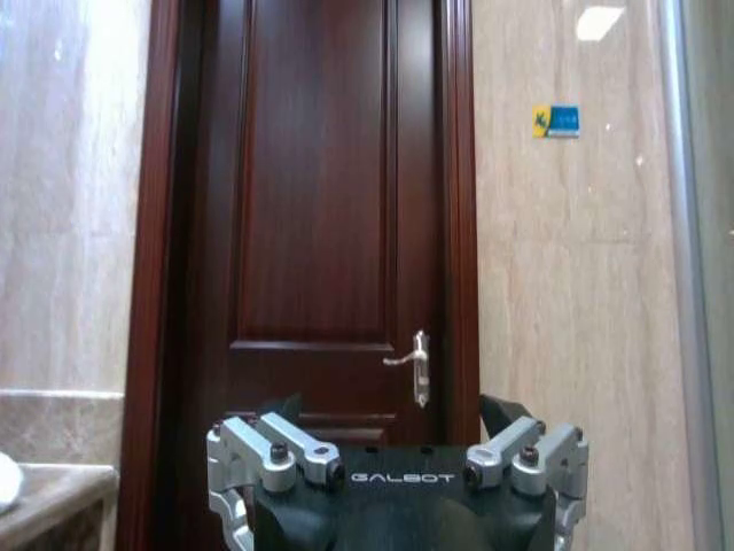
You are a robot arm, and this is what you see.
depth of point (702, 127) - 937 mm
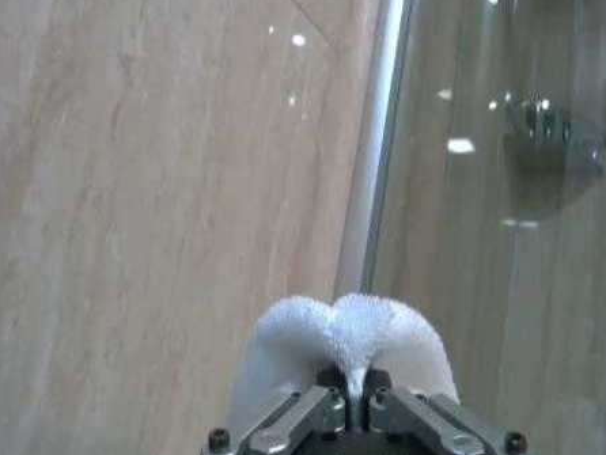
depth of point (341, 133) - 641 mm
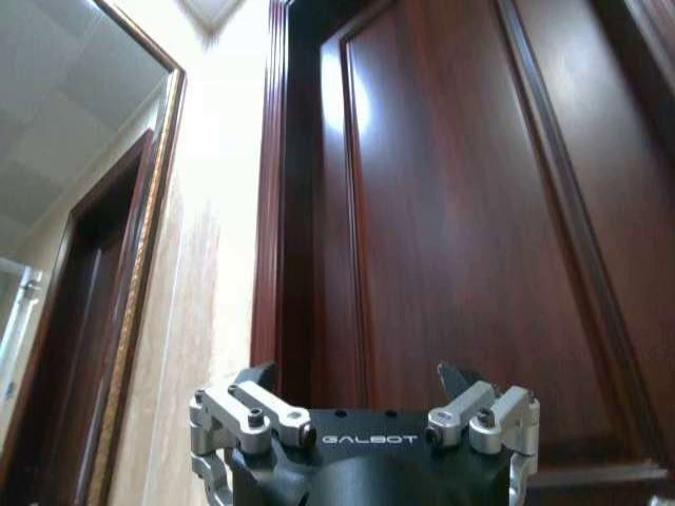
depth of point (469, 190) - 667 mm
